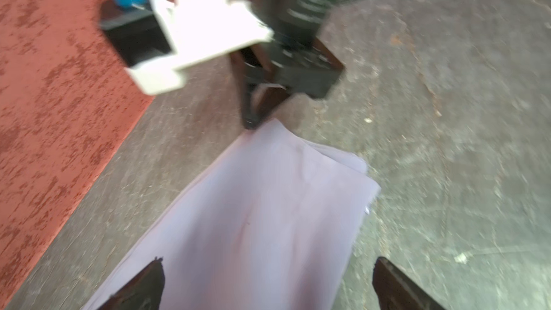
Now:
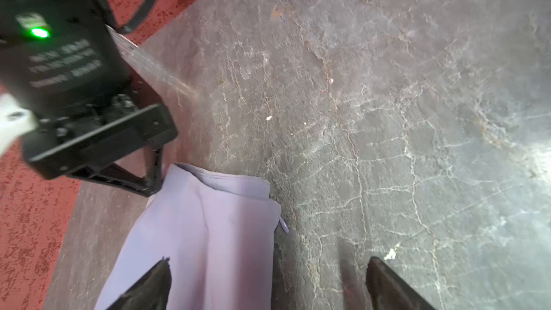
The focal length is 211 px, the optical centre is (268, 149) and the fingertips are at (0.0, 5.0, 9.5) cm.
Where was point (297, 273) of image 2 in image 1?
[369, 246]
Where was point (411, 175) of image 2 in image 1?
[496, 209]
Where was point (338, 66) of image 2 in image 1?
[448, 105]
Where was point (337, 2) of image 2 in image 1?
[460, 55]
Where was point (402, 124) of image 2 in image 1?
[498, 169]
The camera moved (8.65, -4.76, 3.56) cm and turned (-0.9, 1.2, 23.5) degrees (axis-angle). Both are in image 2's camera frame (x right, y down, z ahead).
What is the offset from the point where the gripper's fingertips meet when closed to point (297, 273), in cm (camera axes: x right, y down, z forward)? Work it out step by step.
In image 1: (369, 246)
Lens distortion: small
Corrected for the turn = (369, 246) rotated by (0.9, -1.2, -23.5) degrees = (392, 195)
Parallax in x = 392 - 297 = 95 px
Pixels from centre = 392 - 268 = 124 px
Depth = (focal length * move right - pixels from centre * move ahead) / parallax = (211 * 8.65 - 124 * 3.56) / 95 = (1825.15 - 441.44) / 95 = 1383.71 / 95 = 14.6 cm
Right of the camera: about 2.0 cm
Down from the camera: about 8.1 cm
Offset = (right, down, depth) - fingertips = (2.0, 8.1, 14.6) - (0.0, 5.0, 9.5) = (2.0, 3.1, 5.1) cm
Would the fingertips close on that exact spot? no
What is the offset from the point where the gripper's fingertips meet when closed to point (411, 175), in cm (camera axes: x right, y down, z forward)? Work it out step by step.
In image 1: (496, 209)
Lens distortion: small
Corrected for the turn = (496, 209) rotated by (0.9, -1.2, -23.5) degrees = (491, 112)
Parallax in x = 491 - 411 = 80 px
Pixels from centre = 491 - 268 = 223 px
Depth = (focal length * move right - pixels from centre * move ahead) / parallax = (211 * 8.65 - 223 * 3.56) / 80 = (1825.15 - 793.88) / 80 = 1031.27 / 80 = 12.9 cm
Right of the camera = (x - centre x) * depth / focal length = (411 - 268) * 12.9 / 211 = 8.7 cm
Down from the camera = (y - centre y) * depth / focal length = (175 - 149) * 12.9 / 211 = 1.6 cm
Offset = (right, down, depth) - fingertips = (8.7, 1.6, 12.9) - (0.0, 5.0, 9.5) = (8.7, -3.4, 3.4) cm
Would the fingertips close on that exact spot? no
